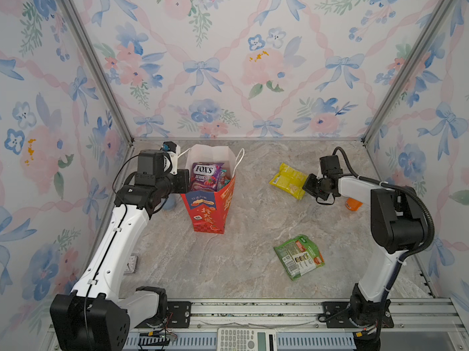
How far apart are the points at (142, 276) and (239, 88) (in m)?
0.806
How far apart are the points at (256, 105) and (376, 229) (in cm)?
73.5
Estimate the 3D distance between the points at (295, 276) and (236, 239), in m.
0.236
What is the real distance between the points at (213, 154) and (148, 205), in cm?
37.7
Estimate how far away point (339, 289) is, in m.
0.807
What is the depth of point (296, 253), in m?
0.866
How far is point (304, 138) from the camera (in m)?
1.269
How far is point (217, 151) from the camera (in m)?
0.851
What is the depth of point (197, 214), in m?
0.835
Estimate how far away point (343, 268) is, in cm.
84.7
